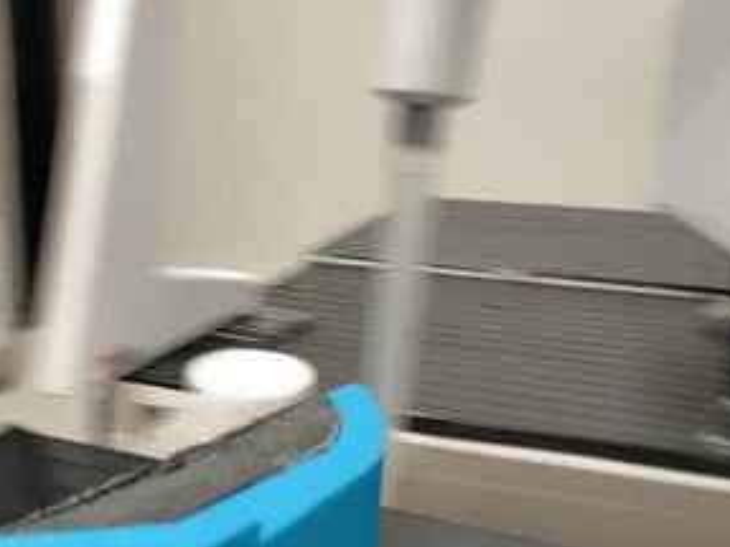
### Looking at this photo, what's the depth of the spot at column 136, row 273? In cm, please. Use a full sentence.
Looking through the camera, the spot at column 136, row 273 is about 46.7 cm away.

### Tell me: the spot at column 499, row 436 or the spot at column 591, row 230, which is nearer the camera? Use a full sentence.
Comparing the spot at column 499, row 436 with the spot at column 591, row 230, the nearer to the camera is the spot at column 499, row 436.

### Report the depth value at the spot at column 571, row 288. In cm, please. Use a full sentence.
From where the picture was taken, the spot at column 571, row 288 is about 62.6 cm away.

